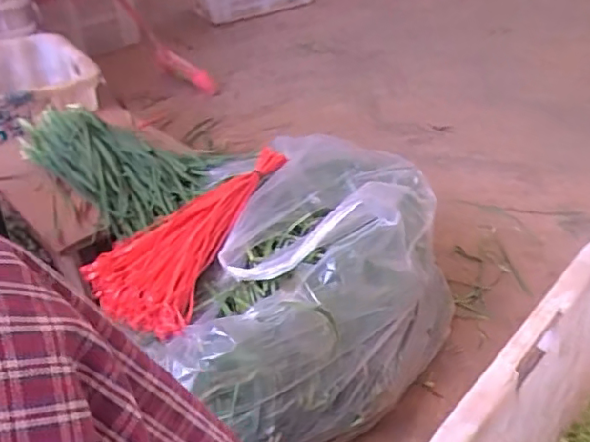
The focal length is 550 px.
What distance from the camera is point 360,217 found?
72.7 centimetres

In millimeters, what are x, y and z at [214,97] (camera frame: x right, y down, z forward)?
(-282, -435, 1929)

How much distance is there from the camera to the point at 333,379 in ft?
2.351

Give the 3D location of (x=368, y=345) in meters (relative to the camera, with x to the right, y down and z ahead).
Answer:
(0.100, 0.169, 0.750)

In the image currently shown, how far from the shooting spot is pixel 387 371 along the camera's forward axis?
780mm

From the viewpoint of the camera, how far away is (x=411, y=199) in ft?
2.659

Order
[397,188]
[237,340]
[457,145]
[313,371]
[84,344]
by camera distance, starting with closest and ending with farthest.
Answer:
[84,344] < [237,340] < [313,371] < [397,188] < [457,145]

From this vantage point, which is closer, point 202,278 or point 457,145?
point 202,278

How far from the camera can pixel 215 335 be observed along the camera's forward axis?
0.628m

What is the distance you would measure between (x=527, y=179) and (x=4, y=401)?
4.804 ft

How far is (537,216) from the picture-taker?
1296 mm

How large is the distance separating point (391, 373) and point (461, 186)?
2.512 ft

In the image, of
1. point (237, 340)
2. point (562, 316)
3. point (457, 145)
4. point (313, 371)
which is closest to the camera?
point (562, 316)

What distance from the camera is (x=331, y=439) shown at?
29.43 inches

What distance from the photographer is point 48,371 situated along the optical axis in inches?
5.44

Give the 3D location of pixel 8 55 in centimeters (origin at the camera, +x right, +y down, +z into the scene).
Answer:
(-83.0, -47.9, 158.6)

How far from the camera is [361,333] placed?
0.740 meters

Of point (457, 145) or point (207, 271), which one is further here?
point (457, 145)

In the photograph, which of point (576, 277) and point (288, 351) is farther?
point (288, 351)

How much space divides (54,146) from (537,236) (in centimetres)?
104.7

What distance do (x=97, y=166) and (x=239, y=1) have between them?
6.308 ft

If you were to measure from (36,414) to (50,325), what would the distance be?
0.022m

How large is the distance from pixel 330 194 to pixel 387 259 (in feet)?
0.508
